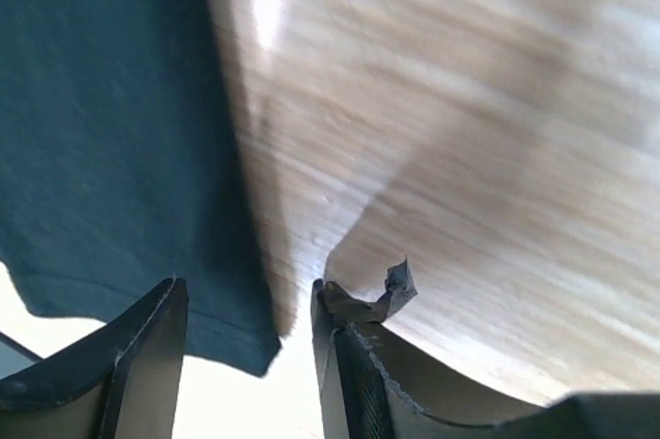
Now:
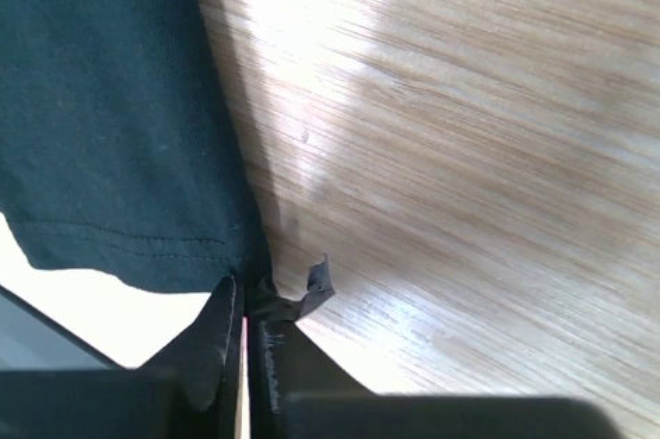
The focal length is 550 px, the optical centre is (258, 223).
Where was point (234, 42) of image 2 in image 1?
[259, 162]
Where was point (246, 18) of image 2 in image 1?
[274, 147]
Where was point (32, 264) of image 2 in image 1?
[31, 312]
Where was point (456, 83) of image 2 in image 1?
[443, 219]
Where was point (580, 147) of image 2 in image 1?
[532, 274]
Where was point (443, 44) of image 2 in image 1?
[437, 192]
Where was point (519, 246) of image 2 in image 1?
[481, 335]
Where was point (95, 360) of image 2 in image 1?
hidden
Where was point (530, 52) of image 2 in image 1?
[501, 208]
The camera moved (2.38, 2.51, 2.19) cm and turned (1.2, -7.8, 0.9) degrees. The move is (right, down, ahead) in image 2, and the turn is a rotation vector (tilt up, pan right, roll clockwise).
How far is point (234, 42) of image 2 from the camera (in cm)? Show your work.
In image 1: (259, 162)
Lens distortion: small
Corrected for the turn = (259, 162) rotated by (-1.2, 7.8, -0.9) degrees = (333, 173)
Shift in y = 173 − 42 = 131 px
Pixels from centre = 173 − 223 = -50 px
Depth = (focal length × move down − pixels from centre × move ahead) ÷ shift = (550 × 2.51 − (-50) × 2.19) ÷ 131 = (1380.5 − (-109.5)) ÷ 131 = 1490 ÷ 131 = 11.4 cm
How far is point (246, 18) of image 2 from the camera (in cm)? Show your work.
In image 1: (274, 147)
Lens distortion: small
Corrected for the turn = (274, 147) rotated by (-1.2, 7.8, -0.9) degrees = (348, 157)
Shift in y = 157 − 18 = 139 px
Pixels from centre = 157 − 223 = -66 px
Depth = (focal length × move down − pixels from centre × move ahead) ÷ shift = (550 × 2.51 − (-66) × 2.19) ÷ 139 = (1380.5 − (-144.54)) ÷ 139 = 1525.04 ÷ 139 = 11.0 cm
